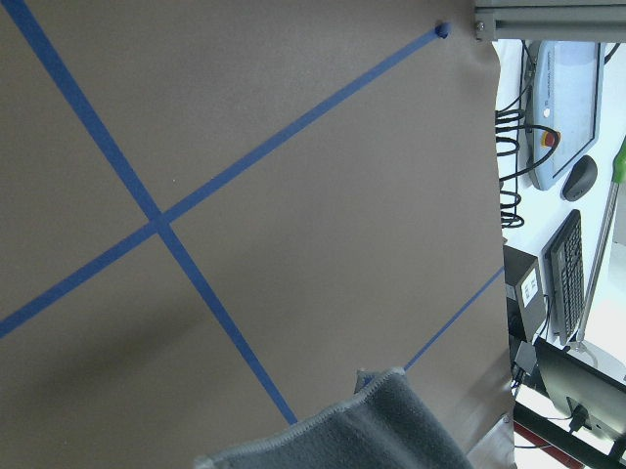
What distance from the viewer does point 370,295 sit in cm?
51.7

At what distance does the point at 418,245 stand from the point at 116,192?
0.354m

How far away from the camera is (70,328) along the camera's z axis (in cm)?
31.2

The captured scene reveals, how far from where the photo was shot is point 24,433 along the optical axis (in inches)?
12.45

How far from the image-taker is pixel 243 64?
0.327 m

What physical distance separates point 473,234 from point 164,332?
430 mm

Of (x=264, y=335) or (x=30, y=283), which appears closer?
(x=30, y=283)

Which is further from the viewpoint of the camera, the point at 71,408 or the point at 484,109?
the point at 484,109

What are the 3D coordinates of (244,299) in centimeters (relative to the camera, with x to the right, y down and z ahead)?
(-6.1, 5.5, 40.1)

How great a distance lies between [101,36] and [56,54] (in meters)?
0.027

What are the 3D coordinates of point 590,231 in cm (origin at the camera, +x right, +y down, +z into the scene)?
(74.3, -1.7, 121.9)

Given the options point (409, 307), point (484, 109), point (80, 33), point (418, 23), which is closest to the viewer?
point (80, 33)

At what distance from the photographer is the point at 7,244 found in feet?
0.888

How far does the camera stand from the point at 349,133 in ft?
1.357

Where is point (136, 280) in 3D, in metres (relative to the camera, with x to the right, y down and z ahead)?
(-0.129, 0.032, 0.331)

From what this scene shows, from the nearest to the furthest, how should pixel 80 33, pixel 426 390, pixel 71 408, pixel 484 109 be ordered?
pixel 80 33 → pixel 71 408 → pixel 484 109 → pixel 426 390

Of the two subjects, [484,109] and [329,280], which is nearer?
[329,280]

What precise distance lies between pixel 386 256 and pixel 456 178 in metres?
0.133

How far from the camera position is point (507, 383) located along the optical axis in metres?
0.902

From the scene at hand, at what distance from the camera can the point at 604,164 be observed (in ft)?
3.623

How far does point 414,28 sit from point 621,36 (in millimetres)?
171

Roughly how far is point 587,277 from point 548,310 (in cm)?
28.4

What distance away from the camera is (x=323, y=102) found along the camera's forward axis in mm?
383
